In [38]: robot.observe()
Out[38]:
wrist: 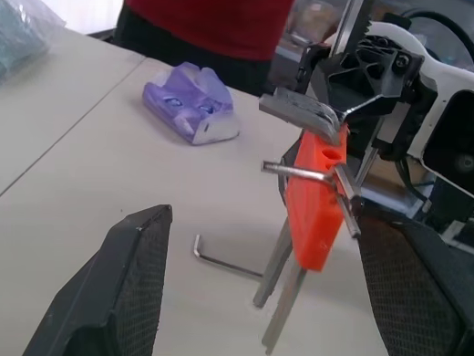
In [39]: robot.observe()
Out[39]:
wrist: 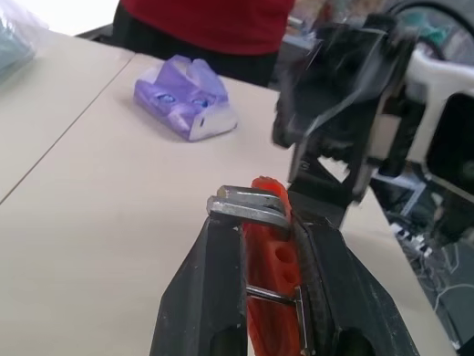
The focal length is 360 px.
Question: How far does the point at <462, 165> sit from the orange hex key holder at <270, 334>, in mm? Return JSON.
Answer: {"estimate_mm": 119}

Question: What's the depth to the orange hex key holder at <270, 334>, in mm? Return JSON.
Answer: {"estimate_mm": 76}

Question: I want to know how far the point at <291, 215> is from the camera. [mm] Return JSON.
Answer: {"estimate_mm": 94}

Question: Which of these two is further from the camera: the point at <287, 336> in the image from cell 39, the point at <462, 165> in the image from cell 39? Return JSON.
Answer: {"estimate": "point at <462, 165> in the image from cell 39"}

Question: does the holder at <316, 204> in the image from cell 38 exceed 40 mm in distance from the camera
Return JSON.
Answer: {"estimate": true}

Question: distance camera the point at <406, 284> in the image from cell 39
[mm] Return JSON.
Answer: {"estimate_mm": 347}

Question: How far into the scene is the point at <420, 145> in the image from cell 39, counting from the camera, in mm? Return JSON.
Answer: {"estimate_mm": 159}

